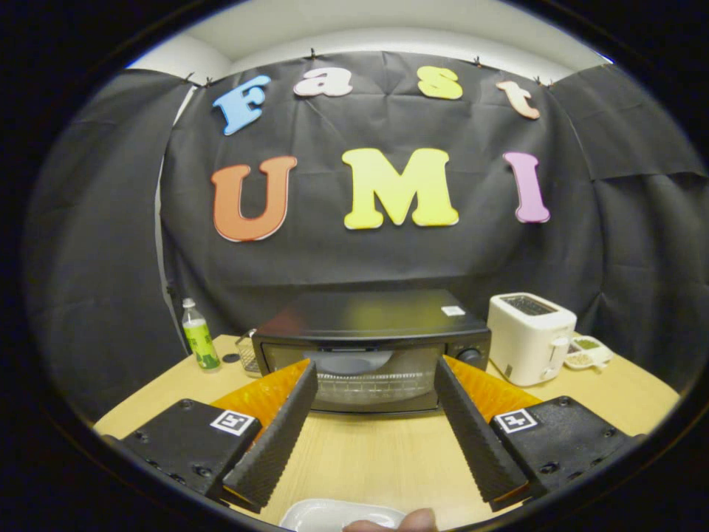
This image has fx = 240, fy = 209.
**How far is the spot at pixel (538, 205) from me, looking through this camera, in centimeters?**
62.4 cm

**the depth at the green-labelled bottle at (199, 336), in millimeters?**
440 mm

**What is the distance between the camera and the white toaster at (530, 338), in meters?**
0.302 m

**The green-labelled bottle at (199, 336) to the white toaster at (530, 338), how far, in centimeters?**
65.4 cm

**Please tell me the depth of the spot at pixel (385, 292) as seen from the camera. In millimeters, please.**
469 mm

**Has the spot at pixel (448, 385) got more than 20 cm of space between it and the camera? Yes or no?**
no

